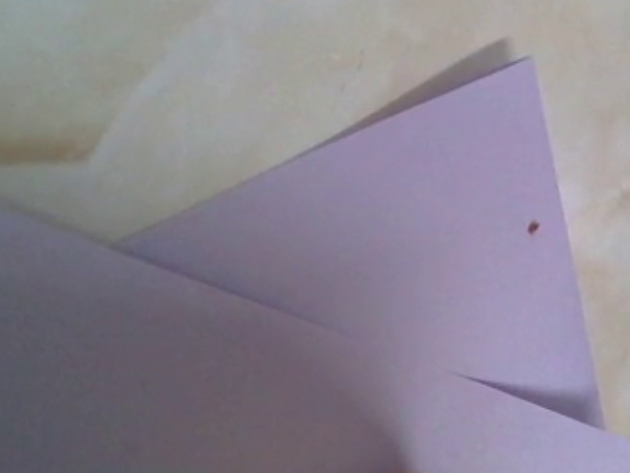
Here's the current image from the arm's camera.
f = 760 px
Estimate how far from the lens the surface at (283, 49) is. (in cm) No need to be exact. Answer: 8 cm
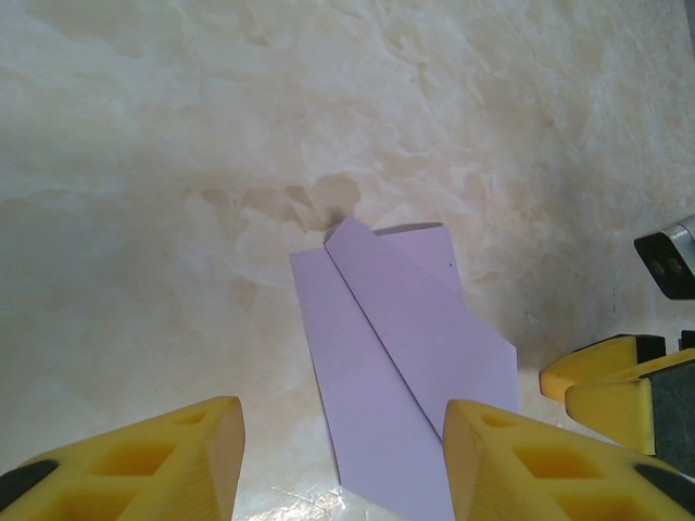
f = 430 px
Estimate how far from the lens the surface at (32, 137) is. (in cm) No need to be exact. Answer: 13 cm
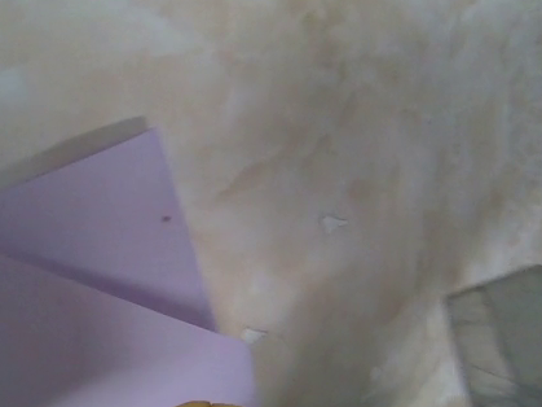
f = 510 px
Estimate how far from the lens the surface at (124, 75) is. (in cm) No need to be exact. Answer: 12 cm
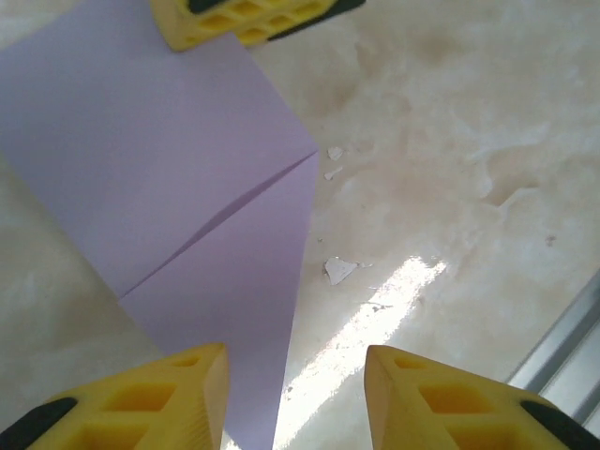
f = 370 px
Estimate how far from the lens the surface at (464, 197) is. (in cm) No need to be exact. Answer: 19 cm
